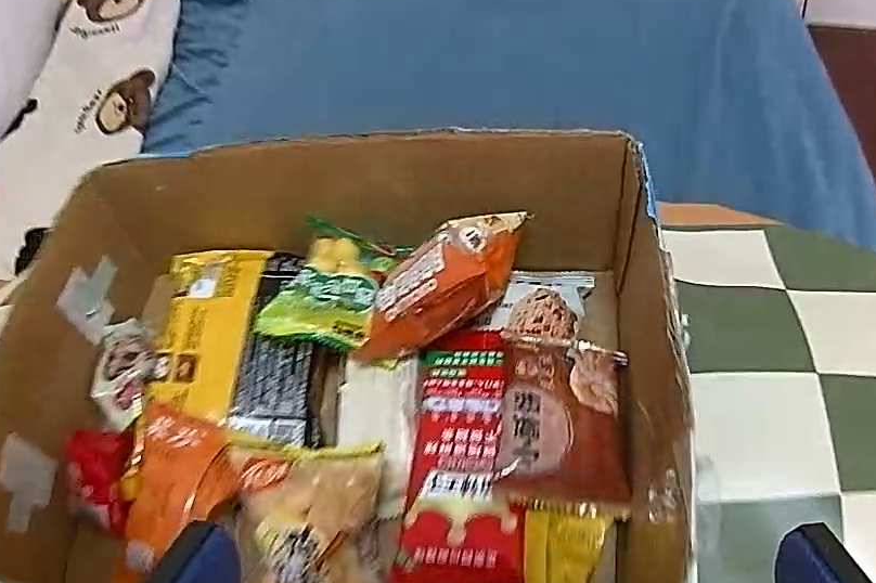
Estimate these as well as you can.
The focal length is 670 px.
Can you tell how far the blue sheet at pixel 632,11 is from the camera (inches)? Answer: approximately 39.3 in
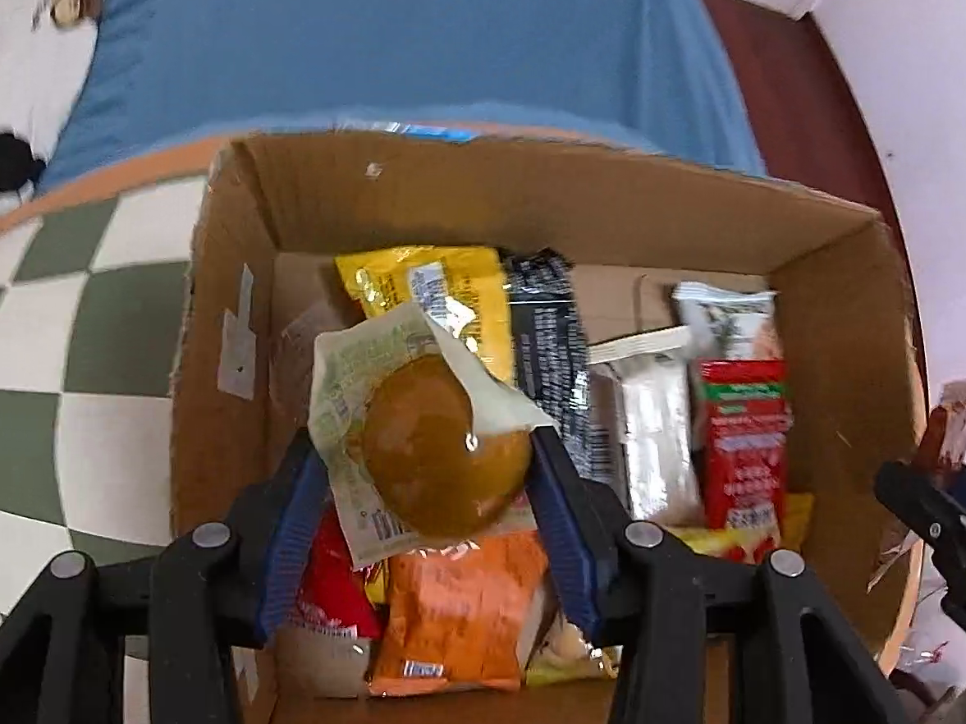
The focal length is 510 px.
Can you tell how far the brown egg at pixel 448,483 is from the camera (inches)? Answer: approximately 3.8 in
